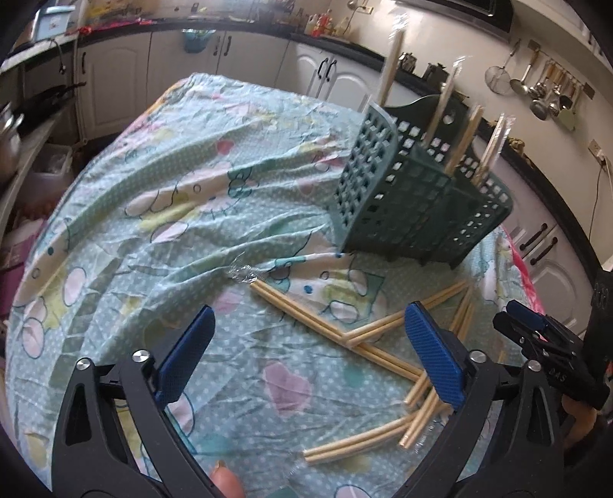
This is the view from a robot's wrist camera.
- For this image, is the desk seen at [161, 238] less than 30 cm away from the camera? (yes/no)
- Yes.
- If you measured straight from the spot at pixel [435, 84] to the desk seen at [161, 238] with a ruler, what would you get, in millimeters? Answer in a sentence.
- The actual distance between the spot at pixel [435, 84] and the desk seen at [161, 238] is close to 1344 mm.
